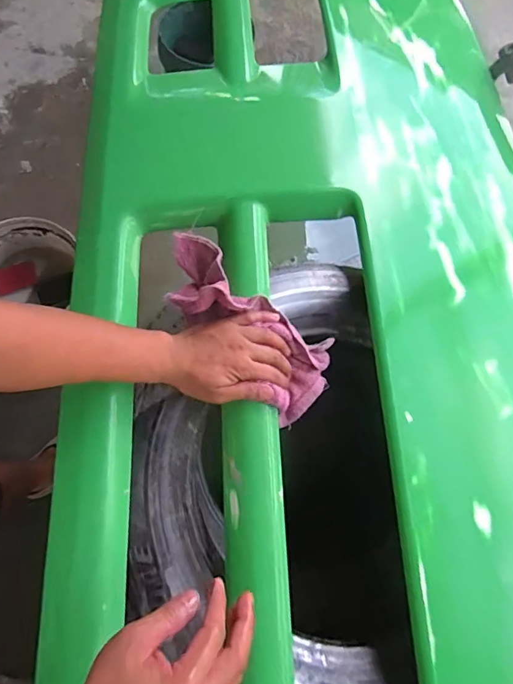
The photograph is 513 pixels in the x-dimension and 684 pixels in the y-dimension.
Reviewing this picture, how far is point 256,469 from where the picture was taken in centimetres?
54.1

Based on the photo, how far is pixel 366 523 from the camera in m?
0.86

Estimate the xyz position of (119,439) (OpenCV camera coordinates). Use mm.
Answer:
(-176, 119, 581)

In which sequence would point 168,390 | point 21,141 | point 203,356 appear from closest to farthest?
point 203,356
point 168,390
point 21,141

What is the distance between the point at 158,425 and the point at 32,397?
2.699 feet

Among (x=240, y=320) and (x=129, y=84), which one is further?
(x=129, y=84)

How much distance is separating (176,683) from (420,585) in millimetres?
285

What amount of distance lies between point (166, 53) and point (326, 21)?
0.75m

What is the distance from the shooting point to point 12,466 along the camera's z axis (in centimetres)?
93.5

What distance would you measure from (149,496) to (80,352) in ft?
0.68

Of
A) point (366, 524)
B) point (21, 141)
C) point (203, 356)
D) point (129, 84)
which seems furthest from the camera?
point (21, 141)

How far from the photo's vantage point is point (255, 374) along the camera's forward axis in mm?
531

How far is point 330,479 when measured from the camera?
0.90m

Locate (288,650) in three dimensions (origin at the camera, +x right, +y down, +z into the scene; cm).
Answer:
(2.7, 30.4, 50.6)

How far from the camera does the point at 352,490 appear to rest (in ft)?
2.90

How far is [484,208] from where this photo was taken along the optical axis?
69.1 cm

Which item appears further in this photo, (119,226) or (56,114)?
(56,114)

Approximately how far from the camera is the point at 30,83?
4.787ft

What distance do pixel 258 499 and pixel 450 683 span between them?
0.74m

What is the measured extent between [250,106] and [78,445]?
0.53 meters

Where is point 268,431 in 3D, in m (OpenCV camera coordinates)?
(0.010, 0.098, 0.545)

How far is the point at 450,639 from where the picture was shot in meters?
1.04

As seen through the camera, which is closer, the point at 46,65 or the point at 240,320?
the point at 240,320
